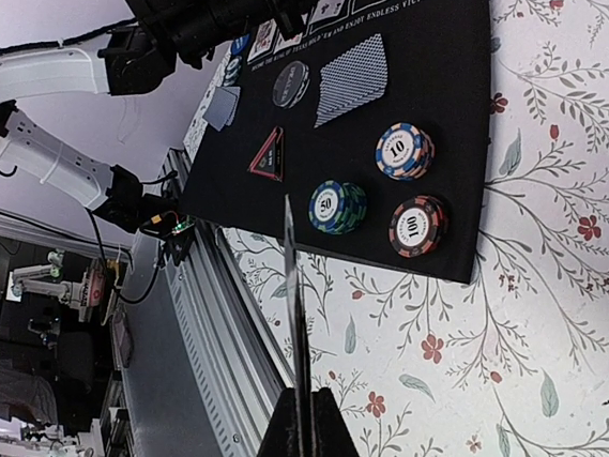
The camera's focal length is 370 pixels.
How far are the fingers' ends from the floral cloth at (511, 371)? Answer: 146 millimeters.
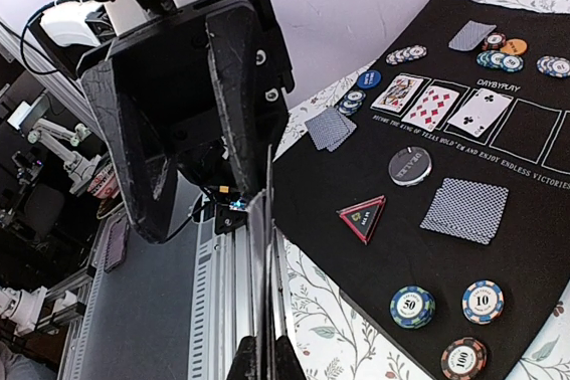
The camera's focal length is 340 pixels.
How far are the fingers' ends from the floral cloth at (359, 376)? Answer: 276 millimeters.
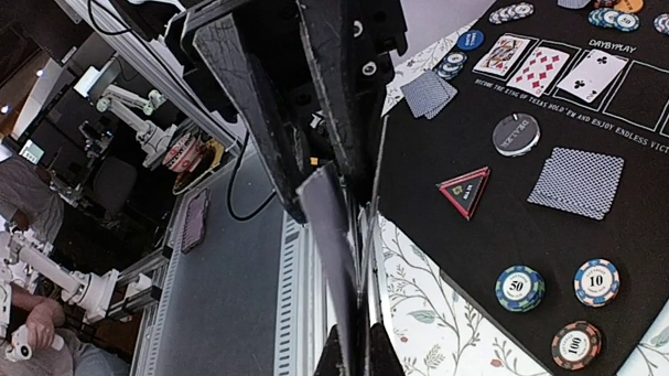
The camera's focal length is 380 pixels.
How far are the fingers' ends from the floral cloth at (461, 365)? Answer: 277 millimeters.
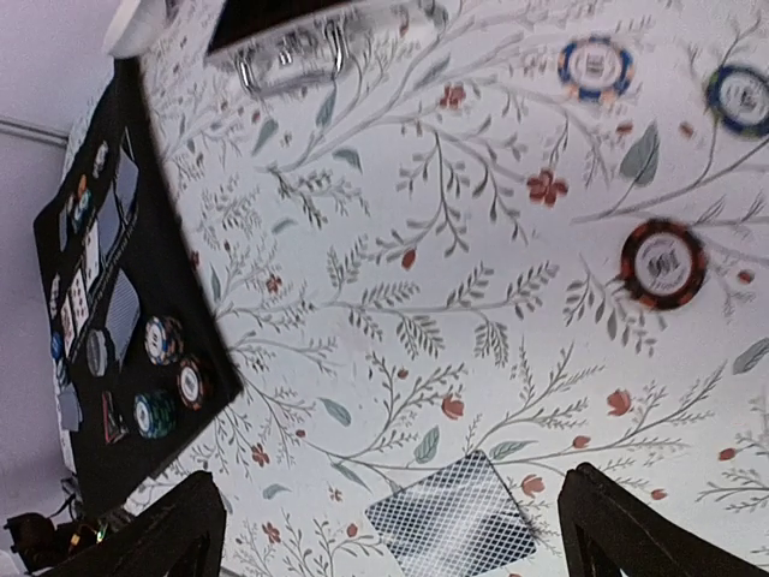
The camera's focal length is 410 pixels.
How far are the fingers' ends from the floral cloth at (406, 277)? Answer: 135 millimeters.
